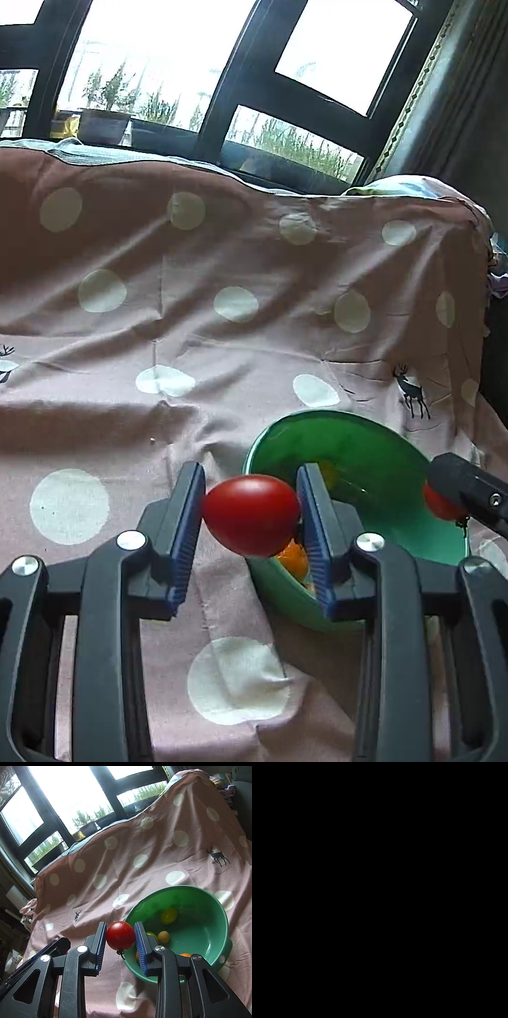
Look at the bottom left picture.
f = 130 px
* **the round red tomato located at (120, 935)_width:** 2.9 centimeters.
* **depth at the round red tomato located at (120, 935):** 10.6 centimeters.
